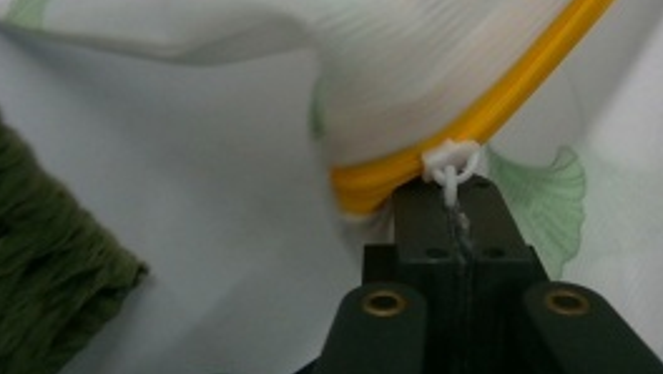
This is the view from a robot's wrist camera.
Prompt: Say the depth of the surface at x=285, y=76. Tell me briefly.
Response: 0.166 m, roughly.

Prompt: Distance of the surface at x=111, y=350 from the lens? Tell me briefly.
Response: Looks like 0.129 m.

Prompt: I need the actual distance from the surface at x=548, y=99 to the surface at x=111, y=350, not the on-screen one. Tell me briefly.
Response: Roughly 0.133 m.

